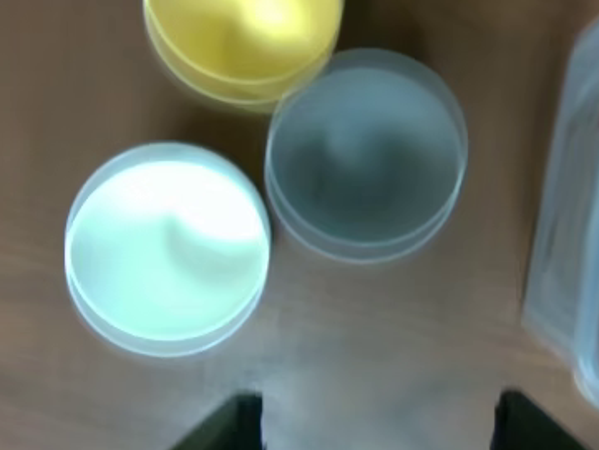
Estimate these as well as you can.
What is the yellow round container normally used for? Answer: Holding food or drink
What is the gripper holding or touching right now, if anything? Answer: Nothing
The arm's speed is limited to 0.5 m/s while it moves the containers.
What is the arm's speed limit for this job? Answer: The arm's speed limit is 0.5 m/s.
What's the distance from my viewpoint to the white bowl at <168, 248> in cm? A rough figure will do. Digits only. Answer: 28
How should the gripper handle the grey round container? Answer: Grip its rim gently and keep it upright
